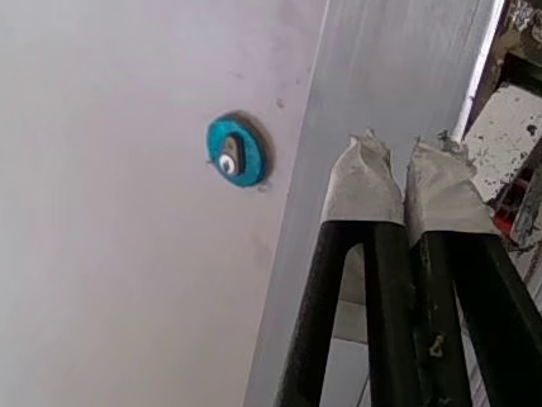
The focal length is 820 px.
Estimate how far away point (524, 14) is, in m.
0.179
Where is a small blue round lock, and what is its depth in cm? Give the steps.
Pixel: (239, 159)
Edges: (228, 114), (244, 187)
Span in pixels = √((244 − 228)² + (187 − 114)²) = 75 px
Real span ≈ 5.2 cm
Distance = focal length × real span / span in pixels = 820 × 5.2 / 75 = 56.9 cm
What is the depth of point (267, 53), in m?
0.515
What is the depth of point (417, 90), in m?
0.210
